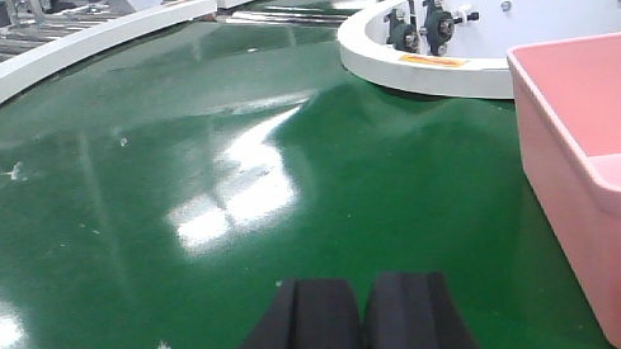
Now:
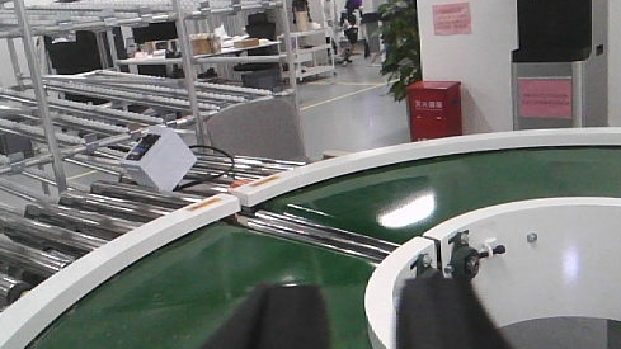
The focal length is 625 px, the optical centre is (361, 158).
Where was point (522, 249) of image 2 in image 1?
[496, 17]
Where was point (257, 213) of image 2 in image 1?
[235, 13]
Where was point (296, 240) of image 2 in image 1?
[273, 25]
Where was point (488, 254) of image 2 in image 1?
[462, 20]
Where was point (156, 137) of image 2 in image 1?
out of view
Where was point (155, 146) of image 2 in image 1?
out of view
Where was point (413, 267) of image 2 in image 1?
[386, 19]
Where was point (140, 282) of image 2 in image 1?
[120, 58]
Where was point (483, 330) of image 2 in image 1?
on the gripper
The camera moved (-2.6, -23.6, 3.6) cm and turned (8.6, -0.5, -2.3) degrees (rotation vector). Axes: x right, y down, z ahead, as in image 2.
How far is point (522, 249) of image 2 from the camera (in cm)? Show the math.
In image 1: (496, 17)
Lens distortion: small
Without the rotation = (496, 17) rotated by (-8.6, 0.5, 2.3) degrees = (502, 118)
Disparity in y = 118 - 249 = -131 px
Pixels from centre = 118 - 158 = -40 px
Depth = (focal length · move down - pixels from centre · move ahead) / disparity = (625 · (-23.6) - (-40) · 3.6) / (-131) = (-14750 - (-144)) / (-131) = -14606 / (-131) = 111.5 cm
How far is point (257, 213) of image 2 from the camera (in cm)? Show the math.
In image 1: (235, 13)
Lens distortion: small
Without the rotation = (235, 13) rotated by (-8.6, 0.5, 2.3) degrees = (247, 105)
Disparity in y = 105 - 213 = -108 px
Pixels from centre = 105 - 158 = -53 px
Depth = (focal length · move down - pixels from centre · move ahead) / disparity = (625 · (-23.6) - (-53) · 3.6) / (-108) = (-14750 - (-190.8)) / (-108) = -14559.2 / (-108) = 134.8 cm
